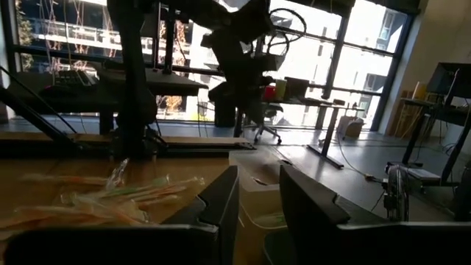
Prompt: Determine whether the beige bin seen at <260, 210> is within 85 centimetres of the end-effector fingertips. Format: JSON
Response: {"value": true}

